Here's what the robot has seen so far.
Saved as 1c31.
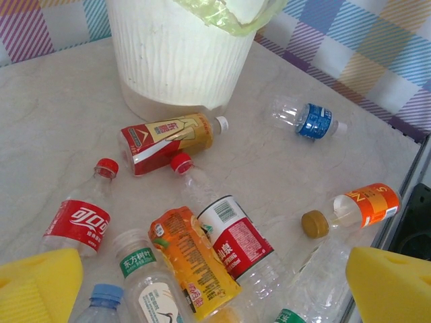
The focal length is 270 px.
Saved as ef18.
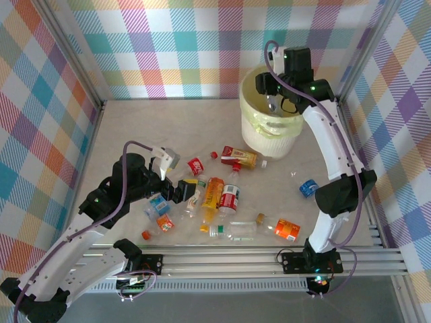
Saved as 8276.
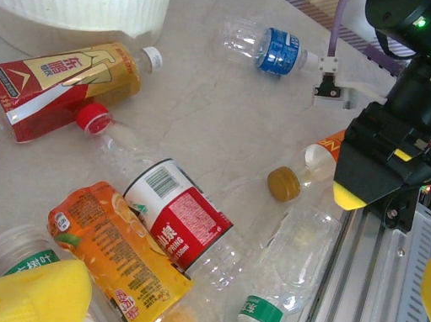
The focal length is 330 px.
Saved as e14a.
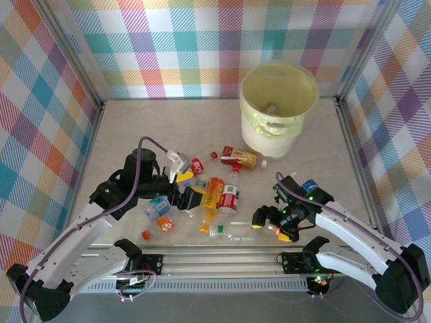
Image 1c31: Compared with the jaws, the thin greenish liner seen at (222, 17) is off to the right.
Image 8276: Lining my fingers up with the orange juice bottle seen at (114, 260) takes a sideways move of 109 millimeters to the left.
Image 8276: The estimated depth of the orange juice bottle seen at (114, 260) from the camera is 258 millimeters.
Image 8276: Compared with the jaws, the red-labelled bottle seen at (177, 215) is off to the left.
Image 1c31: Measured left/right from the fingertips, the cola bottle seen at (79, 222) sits 150 millimeters to the left.
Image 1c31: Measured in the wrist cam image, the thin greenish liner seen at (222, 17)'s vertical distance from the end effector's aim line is 91 millimeters up.
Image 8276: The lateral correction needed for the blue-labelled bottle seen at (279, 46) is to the right.
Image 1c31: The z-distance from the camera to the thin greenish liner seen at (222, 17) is 311 millimeters.
